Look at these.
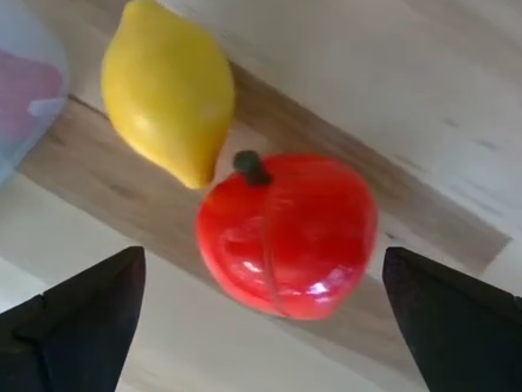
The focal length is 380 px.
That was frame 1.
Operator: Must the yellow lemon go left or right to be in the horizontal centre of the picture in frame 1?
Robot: right
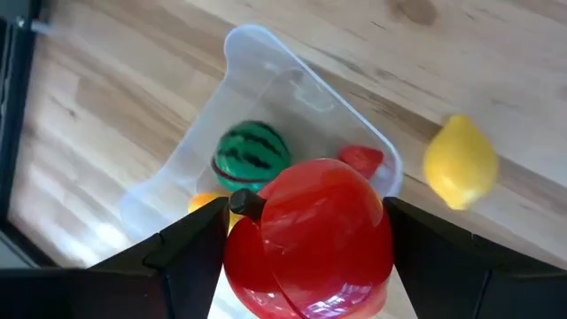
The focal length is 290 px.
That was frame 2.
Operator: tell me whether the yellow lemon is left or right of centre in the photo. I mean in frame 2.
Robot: right
